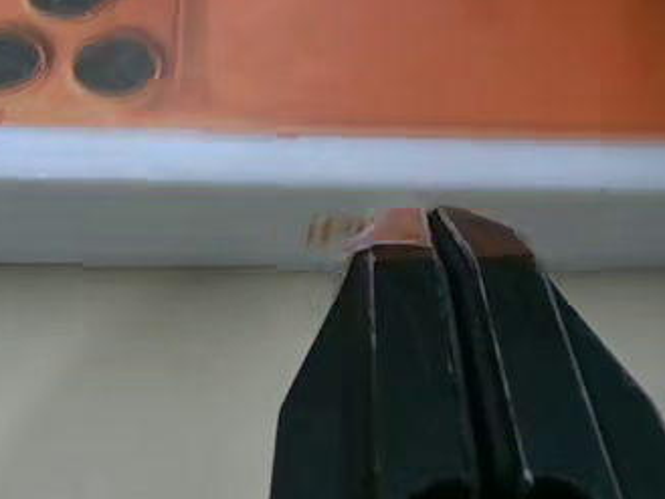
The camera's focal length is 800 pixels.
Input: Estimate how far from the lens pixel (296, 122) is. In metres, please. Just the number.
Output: 0.116
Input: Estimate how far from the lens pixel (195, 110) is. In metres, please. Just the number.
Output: 0.115
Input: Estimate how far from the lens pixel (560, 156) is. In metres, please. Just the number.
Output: 0.119
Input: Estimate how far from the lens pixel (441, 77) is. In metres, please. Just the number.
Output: 0.124
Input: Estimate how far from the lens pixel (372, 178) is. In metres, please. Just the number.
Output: 0.113
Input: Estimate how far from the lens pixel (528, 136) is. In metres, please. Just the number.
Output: 0.120
